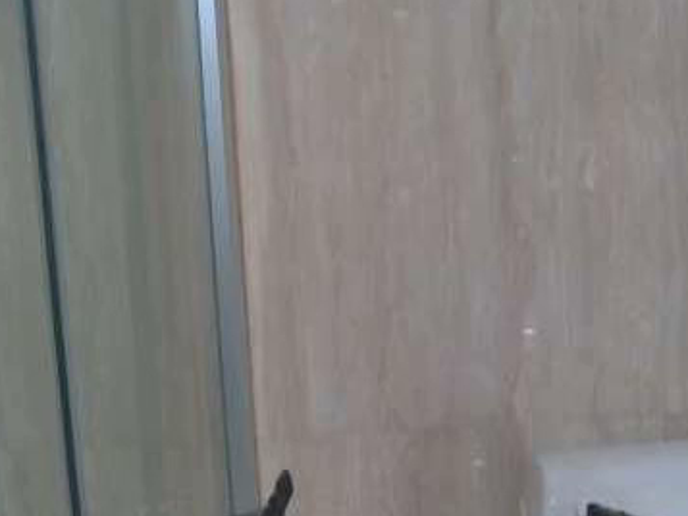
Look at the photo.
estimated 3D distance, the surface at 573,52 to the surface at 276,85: 39 centimetres
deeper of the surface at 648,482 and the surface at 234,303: the surface at 234,303
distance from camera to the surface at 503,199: 83 centimetres
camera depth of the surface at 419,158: 84 centimetres
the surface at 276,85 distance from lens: 85 centimetres
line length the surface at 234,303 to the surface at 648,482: 54 centimetres
